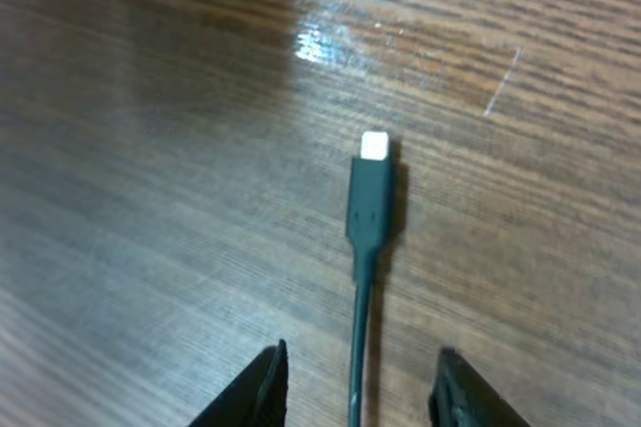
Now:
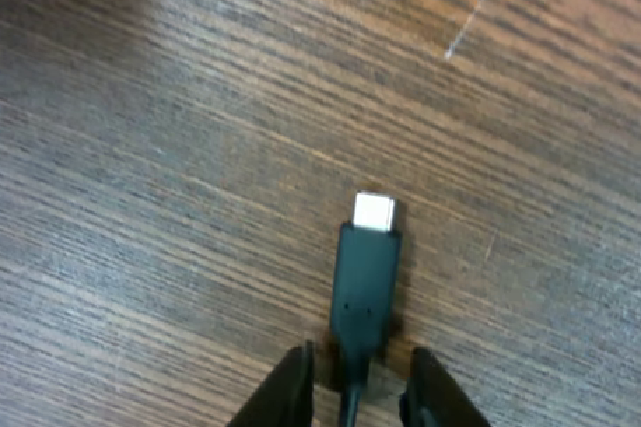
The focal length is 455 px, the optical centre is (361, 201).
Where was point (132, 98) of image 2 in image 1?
[274, 160]
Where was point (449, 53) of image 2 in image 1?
[487, 111]
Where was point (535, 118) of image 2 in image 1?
[561, 153]
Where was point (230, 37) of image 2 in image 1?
[335, 115]
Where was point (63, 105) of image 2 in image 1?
[234, 168]
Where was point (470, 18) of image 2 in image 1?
[501, 85]
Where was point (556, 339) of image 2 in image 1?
[604, 340]
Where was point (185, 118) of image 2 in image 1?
[307, 171]
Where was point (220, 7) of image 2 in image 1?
[328, 98]
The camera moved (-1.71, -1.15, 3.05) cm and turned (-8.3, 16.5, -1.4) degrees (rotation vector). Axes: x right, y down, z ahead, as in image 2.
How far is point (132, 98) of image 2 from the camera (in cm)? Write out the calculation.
In image 1: (274, 160)
Lens distortion: small
With the camera's turn undone = (274, 160) rotated by (8.3, -16.5, 1.4) degrees = (123, 79)
Parallax in y = 79 − 98 = -19 px
Pixels from centre = 79 − 201 = -122 px
Depth = (focal length × move down − pixels from centre × move ahead) ÷ parallax = (455 × (-1.15) − (-122) × 3.05) ÷ (-19) = (-523.25 − (-372.1)) ÷ (-19) = -151.15 ÷ (-19) = 8.0 cm
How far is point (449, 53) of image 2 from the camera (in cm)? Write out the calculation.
In image 1: (487, 111)
Lens distortion: small
With the camera's turn undone = (487, 111) rotated by (8.3, -16.5, 1.4) degrees = (358, 46)
Parallax in x = 358 − 449 = -91 px
Pixels from centre = 358 − 361 = -3 px
Depth = (focal length × move right − pixels from centre × move ahead) ÷ parallax = (455 × (-1.71) − (-3) × 3.05) ÷ (-91) = (-778.05 − (-9.15)) ÷ (-91) = -768.9 ÷ (-91) = 8.4 cm
